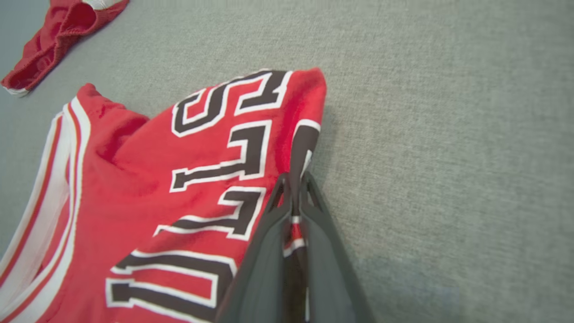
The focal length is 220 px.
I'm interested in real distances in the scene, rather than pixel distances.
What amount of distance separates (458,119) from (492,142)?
0.017 m

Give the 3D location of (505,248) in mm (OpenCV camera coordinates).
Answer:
(87, 34, 84)

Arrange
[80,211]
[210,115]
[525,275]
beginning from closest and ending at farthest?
1. [525,275]
2. [210,115]
3. [80,211]

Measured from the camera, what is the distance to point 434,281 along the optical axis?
0.289 ft

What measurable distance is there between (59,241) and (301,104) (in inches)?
7.95

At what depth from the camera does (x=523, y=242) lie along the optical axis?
3.26 inches

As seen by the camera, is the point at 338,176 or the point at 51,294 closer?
the point at 338,176

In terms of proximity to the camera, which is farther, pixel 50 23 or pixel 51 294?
pixel 50 23

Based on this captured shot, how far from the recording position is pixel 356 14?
0.513 ft

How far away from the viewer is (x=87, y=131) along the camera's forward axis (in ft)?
0.542

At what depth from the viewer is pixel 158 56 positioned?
215 millimetres

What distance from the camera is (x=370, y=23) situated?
0.488 feet

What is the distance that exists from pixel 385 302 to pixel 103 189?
0.176 meters

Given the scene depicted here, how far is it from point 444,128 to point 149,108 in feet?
0.690

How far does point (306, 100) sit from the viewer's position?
109mm

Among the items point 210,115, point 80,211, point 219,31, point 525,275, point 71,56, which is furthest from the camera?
point 71,56

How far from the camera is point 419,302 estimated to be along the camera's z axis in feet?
0.287

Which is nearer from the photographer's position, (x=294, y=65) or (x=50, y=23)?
(x=294, y=65)

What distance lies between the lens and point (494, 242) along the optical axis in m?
0.086

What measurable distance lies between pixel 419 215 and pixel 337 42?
0.120 metres

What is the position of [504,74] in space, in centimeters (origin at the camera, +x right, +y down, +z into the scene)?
(11.1, -4.5, 10.8)

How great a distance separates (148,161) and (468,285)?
0.574 ft

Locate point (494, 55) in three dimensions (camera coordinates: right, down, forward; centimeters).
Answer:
(11.2, -5.7, 11.3)
